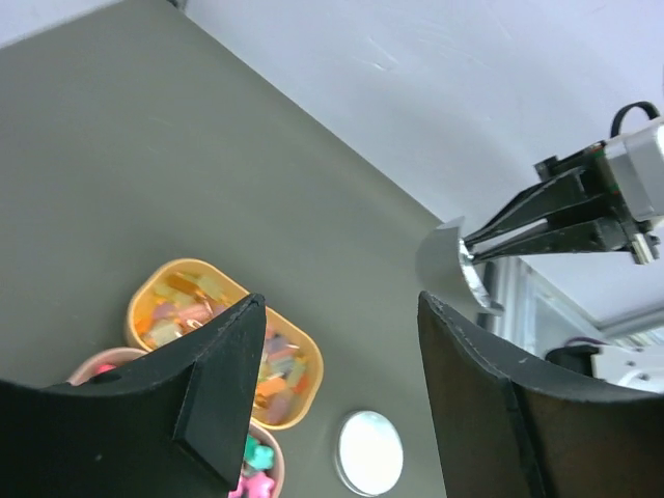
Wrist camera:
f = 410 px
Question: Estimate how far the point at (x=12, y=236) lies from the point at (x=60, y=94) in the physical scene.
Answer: 185 millimetres

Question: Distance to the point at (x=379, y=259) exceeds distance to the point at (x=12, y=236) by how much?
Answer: 235 millimetres

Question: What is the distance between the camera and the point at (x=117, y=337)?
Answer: 370 millimetres

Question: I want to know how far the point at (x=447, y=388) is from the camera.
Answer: 107 millimetres

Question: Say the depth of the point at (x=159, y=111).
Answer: 512 millimetres

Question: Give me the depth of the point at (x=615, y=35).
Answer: 507 millimetres

